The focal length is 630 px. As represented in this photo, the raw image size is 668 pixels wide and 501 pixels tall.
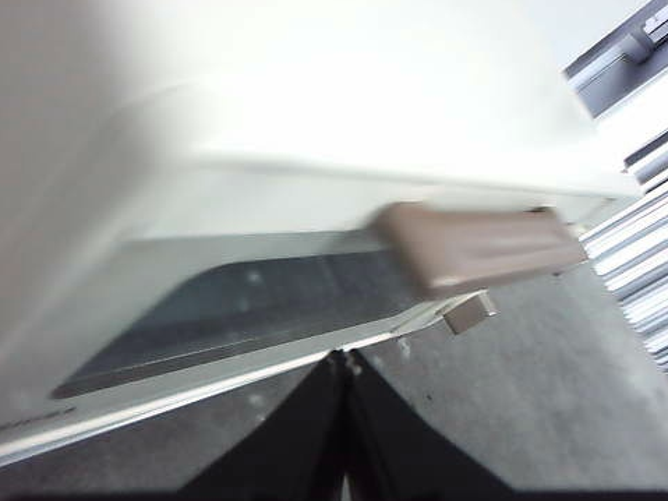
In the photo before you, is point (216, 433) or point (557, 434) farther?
point (557, 434)

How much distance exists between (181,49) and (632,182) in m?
0.293

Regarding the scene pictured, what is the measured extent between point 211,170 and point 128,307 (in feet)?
0.204

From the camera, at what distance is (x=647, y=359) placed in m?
0.918

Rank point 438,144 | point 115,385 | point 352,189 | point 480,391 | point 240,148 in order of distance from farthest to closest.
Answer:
1. point 480,391
2. point 115,385
3. point 438,144
4. point 352,189
5. point 240,148

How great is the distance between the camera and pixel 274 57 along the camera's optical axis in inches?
5.67

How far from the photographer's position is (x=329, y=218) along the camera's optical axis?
171mm

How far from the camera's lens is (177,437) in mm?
323

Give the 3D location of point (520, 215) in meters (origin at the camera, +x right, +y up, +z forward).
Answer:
(0.073, 0.014, 0.248)

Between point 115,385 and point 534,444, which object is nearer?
point 115,385

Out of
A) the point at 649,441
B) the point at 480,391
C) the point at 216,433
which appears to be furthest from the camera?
the point at 649,441

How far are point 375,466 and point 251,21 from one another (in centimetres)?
10.3

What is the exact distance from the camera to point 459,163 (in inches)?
7.52

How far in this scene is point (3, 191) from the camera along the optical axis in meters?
0.131

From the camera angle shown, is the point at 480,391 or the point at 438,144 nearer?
the point at 438,144

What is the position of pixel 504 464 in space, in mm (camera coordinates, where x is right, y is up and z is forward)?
(136, -170, 507)

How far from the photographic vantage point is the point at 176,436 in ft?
1.060

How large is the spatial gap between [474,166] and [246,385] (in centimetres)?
22.5

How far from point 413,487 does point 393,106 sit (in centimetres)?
12.0

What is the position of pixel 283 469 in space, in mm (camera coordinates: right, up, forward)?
(-7, -29, 84)

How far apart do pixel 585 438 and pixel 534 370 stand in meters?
0.080

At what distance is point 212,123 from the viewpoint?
11.9 centimetres

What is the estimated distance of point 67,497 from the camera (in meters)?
0.058
